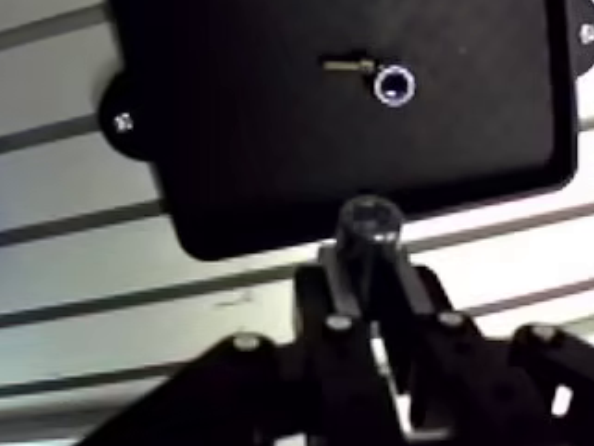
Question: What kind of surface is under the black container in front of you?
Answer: A pale surface with dark grooves

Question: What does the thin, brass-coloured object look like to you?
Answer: It looks like a small screw or bolt.

Question: Give me the range from the camera to the surface at [200, 308]. Give it in mm. No need to be exact.
Answer: 376

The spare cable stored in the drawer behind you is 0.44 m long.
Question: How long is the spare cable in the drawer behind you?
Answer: The spare cable is 0.44 m long.

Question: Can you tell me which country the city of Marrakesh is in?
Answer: Marrakesh is in Morocco.

Question: Which object has the greater depth, the grey round-headed bolt near [369, 224] or the spot near [345, 67]?
Answer: spot near [345, 67]

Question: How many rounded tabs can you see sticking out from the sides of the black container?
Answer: Two tabs

